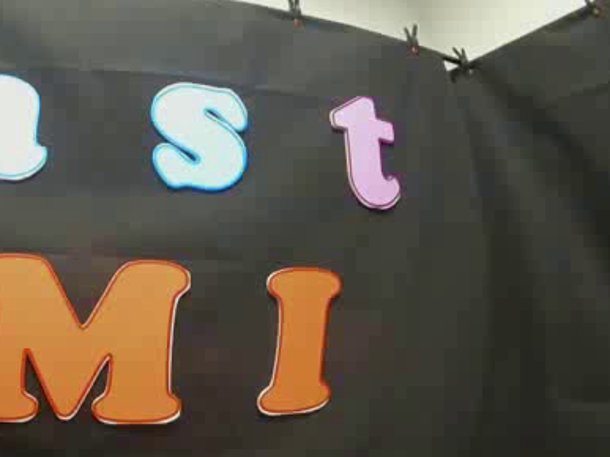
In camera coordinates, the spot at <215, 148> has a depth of 100.1 cm.
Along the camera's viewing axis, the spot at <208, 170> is 97.9 cm out.
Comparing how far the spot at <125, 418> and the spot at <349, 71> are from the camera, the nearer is the spot at <125, 418>.
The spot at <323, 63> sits 125.7 cm from the camera.
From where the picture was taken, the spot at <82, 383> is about 74.8 cm away.
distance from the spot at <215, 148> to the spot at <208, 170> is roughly 5.9 cm
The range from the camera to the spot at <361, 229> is 114.4 cm.
